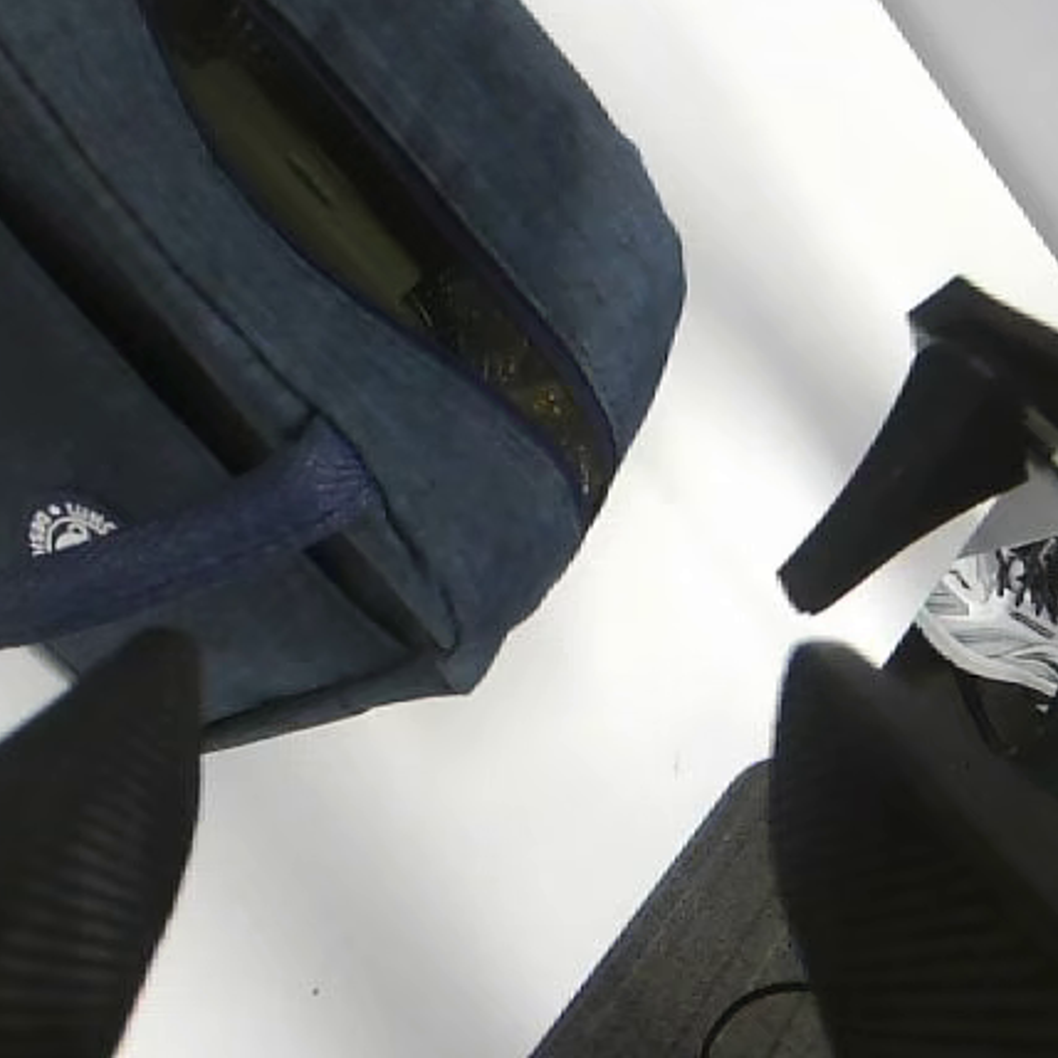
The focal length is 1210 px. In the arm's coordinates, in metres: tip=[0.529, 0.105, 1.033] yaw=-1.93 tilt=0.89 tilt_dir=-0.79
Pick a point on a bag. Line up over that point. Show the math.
Bag: at (174, 218)
Going straight down, the gripper lands at: (46, 882)
Error right in the image ≈ -0.023 m, after correcting for the viewing angle (in raw pixels, the point is right of the landing spot)
Error up in the image ≈ 0.100 m
Image right, in the arm's axes = (cos(yaw), sin(yaw)) = (cos(-1.93), sin(-1.93)) = (-0.352, -0.936)
Image up, in the arm's axes = (-sin(yaw), cos(yaw)) = (0.936, -0.352)
Move = error right × image right + error up × image up = -0.023 × (-0.352, -0.936) + 0.100 × (0.936, -0.352) = (0.102, -0.014) m
Goal = tip + move = (0.529, 0.105) + (0.102, -0.014) = (0.631, 0.091) m
Distance to move = √(0.102² + (-0.014)²) = 0.103 m
Lined up already (within 0.02 m)? 0.103 ≥ 0.02, so no
